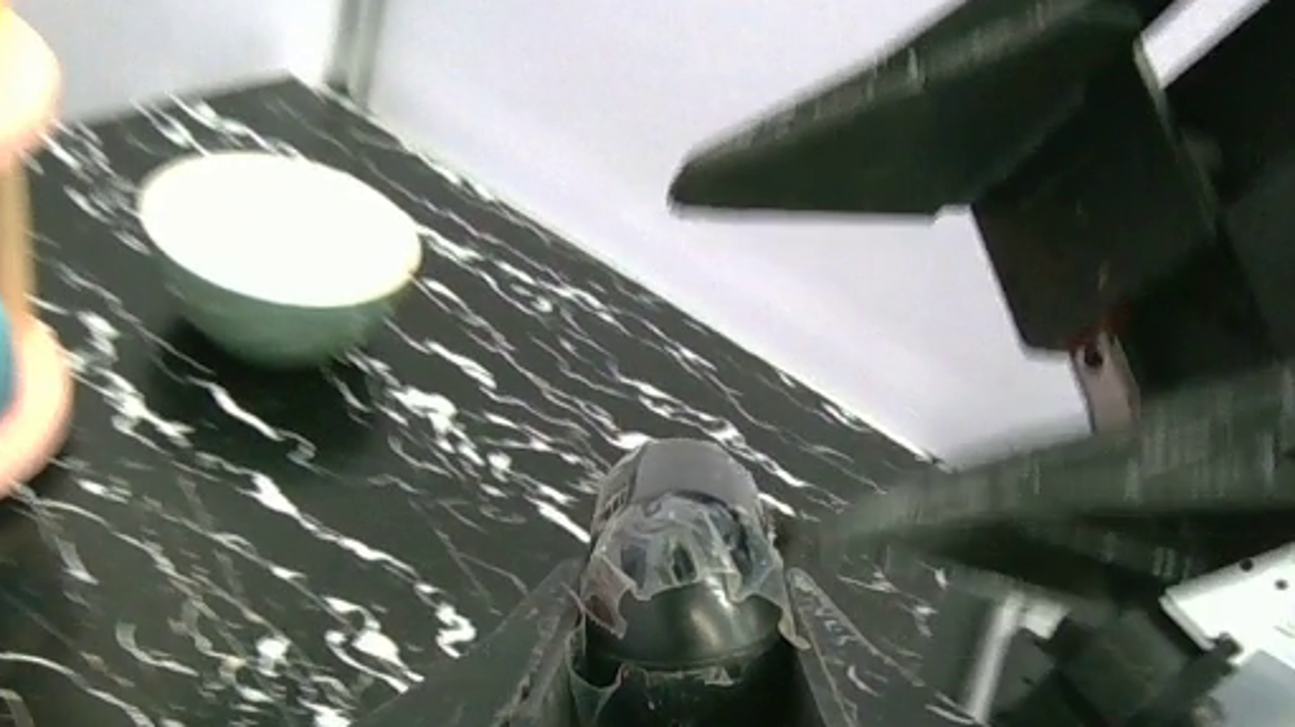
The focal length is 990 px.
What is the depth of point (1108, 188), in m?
0.19
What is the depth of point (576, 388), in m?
0.70
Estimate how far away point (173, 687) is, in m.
0.44
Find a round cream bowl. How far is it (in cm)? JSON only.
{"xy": [290, 257], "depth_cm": 62.7}
